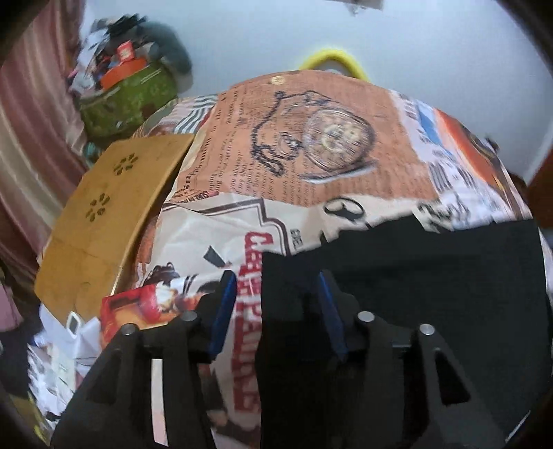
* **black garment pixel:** (415, 294)
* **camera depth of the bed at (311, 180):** 33.3 centimetres
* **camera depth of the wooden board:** 32.2 centimetres
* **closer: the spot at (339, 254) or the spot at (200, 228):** the spot at (339, 254)
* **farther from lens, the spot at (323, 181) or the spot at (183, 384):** the spot at (323, 181)
